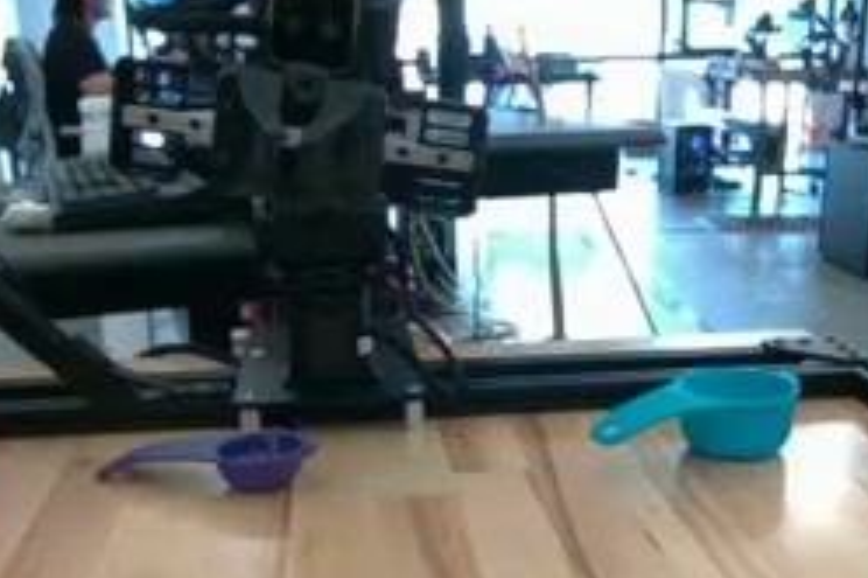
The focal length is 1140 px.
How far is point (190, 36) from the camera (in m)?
0.642
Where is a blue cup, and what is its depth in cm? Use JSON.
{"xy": [729, 408], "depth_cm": 66.5}
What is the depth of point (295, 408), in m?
0.742
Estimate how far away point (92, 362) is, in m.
0.737
